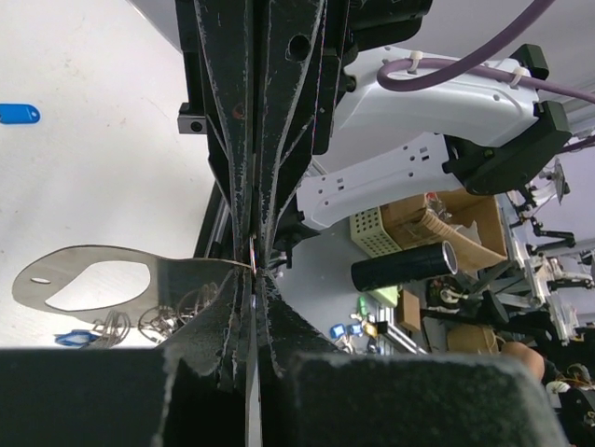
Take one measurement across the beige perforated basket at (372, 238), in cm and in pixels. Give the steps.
Real size ≈ 7.6 cm
Edge pixels: (356, 243), (385, 228)
Size in pixels = sqrt((385 - 356)^2 + (243 - 228)^2) = 33 px
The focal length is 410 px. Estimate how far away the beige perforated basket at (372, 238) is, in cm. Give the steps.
Depth = focal length * real size / size in pixels = 410 * 7.6 / 33 = 94.4 cm
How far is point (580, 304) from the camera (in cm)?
337.6
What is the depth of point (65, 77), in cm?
49.7
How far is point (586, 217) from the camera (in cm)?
310.6
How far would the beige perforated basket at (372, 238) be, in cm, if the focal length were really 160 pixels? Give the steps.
Depth = focal length * real size / size in pixels = 160 * 7.6 / 33 = 36.8 cm
